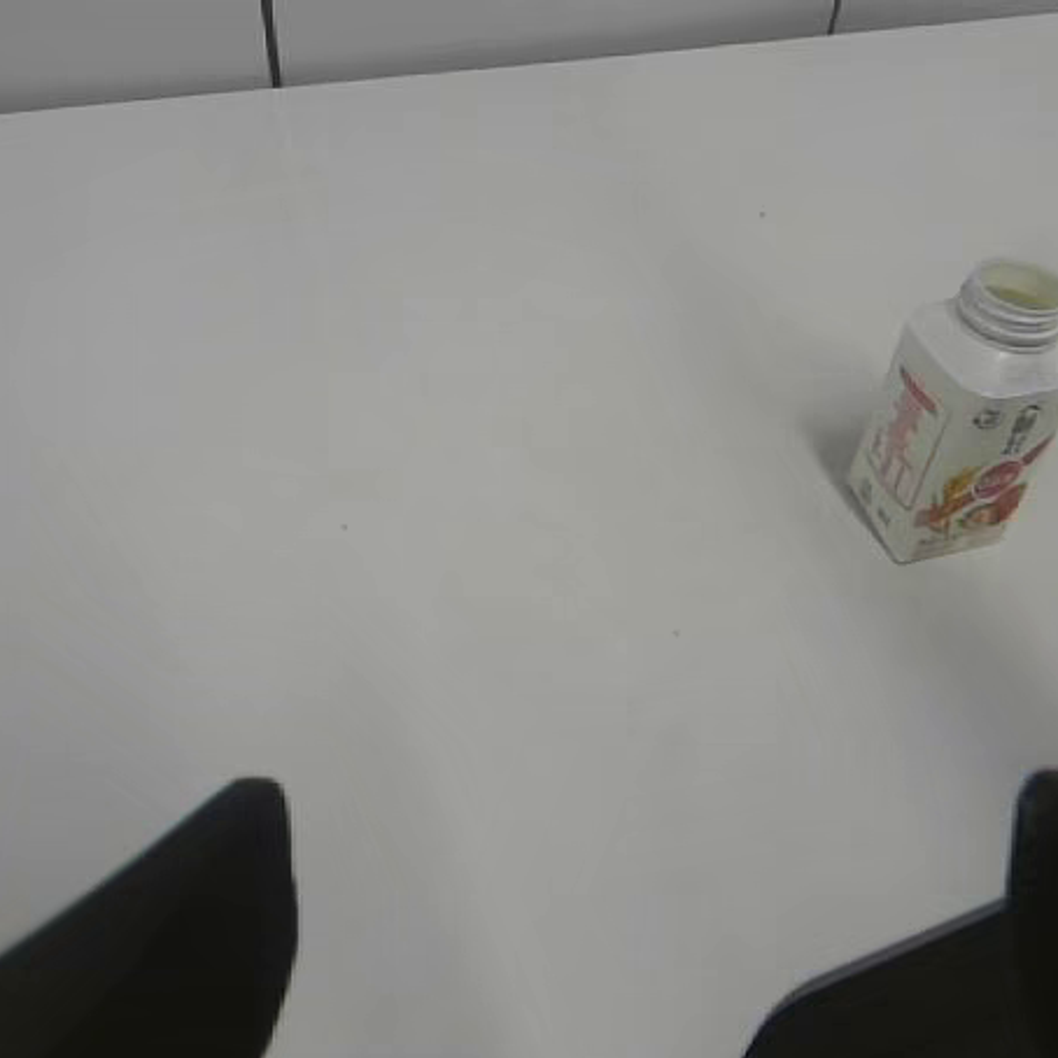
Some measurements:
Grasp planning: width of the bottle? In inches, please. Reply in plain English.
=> Around 2.6 in, I'd say.
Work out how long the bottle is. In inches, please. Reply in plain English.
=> Estimated 4.9 in.
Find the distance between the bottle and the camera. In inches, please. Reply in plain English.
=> Depth: 15.9 in.
